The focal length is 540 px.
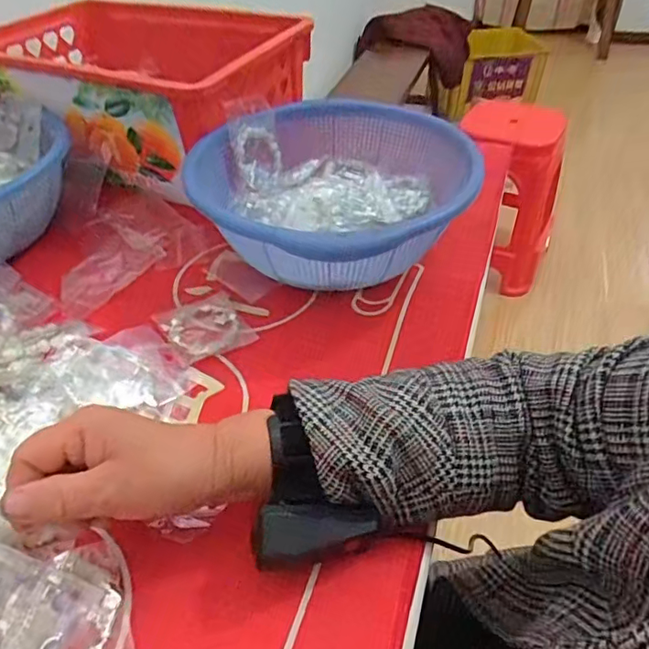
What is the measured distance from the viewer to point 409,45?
160.8cm

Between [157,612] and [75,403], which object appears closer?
[157,612]

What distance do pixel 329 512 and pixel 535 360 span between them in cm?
16.3

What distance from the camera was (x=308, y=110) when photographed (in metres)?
0.560

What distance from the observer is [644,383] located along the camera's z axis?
27.0cm

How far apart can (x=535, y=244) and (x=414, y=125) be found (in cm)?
122.3

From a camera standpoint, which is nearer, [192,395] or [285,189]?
[192,395]

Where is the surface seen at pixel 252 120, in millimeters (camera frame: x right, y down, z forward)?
(-72, -201, 536)

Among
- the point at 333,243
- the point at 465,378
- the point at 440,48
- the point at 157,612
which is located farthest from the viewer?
the point at 440,48

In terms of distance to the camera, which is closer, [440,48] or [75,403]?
[75,403]

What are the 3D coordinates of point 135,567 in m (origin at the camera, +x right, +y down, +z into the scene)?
(-0.112, 0.144, 0.309)

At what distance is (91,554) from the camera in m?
0.304

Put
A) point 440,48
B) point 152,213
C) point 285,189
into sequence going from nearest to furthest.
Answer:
1. point 285,189
2. point 152,213
3. point 440,48

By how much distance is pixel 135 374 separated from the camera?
0.397 meters

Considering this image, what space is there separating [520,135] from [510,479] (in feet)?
3.926

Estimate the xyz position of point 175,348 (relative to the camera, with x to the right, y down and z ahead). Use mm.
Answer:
(-122, 20, 435)

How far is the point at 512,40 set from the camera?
1941 millimetres

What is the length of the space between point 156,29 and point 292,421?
2.000ft

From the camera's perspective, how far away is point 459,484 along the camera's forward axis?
305 mm

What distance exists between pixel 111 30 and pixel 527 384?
2.324 feet

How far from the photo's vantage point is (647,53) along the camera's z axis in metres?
2.203

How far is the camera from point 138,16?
27.04 inches

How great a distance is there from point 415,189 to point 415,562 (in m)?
0.348
